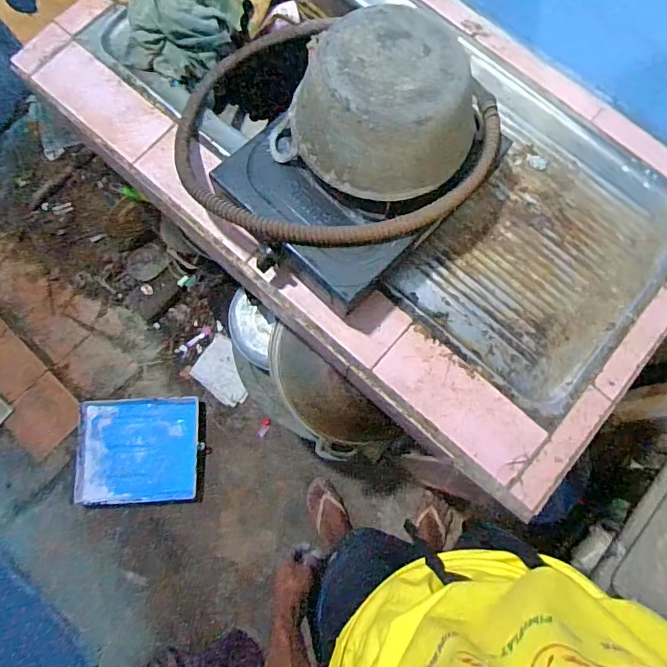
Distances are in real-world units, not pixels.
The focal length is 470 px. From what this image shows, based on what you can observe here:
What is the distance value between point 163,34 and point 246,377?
0.665m

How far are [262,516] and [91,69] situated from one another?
123.8 centimetres

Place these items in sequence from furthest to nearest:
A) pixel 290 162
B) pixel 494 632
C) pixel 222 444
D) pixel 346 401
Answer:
pixel 222 444 > pixel 346 401 > pixel 290 162 > pixel 494 632

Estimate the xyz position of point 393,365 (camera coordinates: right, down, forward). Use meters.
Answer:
(0.088, 0.046, 0.683)

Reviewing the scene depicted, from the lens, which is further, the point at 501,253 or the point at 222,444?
the point at 222,444

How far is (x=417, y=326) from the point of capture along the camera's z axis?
0.696 meters

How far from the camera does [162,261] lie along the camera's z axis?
56.59 inches

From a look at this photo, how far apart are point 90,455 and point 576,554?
1409 mm

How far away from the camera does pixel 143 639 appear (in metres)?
1.372

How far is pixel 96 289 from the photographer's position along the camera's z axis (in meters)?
1.662

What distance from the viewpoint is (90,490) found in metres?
1.395

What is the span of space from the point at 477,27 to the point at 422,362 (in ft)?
1.976

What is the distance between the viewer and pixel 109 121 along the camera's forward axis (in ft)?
2.521

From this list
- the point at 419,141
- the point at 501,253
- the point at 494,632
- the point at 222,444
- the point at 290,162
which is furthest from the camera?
the point at 222,444

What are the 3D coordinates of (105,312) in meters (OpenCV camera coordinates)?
(-0.774, -0.071, 1.586)

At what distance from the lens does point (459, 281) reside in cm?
72.2

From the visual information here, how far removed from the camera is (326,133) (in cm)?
56.4

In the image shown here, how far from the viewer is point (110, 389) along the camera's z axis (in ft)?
4.914

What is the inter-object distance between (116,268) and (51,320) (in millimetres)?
310

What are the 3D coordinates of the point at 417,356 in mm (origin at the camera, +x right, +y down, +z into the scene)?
(123, 33, 686)

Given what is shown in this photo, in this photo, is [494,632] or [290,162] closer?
[494,632]

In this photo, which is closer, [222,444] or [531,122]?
[531,122]

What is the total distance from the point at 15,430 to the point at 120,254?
72.3cm
